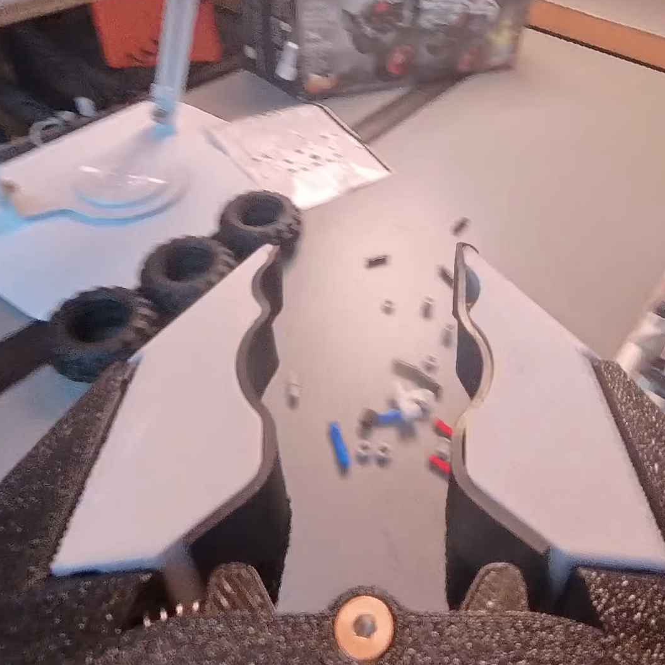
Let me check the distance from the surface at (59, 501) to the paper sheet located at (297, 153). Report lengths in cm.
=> 38.1cm
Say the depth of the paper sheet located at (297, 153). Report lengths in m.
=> 0.414m
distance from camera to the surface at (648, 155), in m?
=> 0.444m
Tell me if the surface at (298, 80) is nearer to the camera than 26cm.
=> no
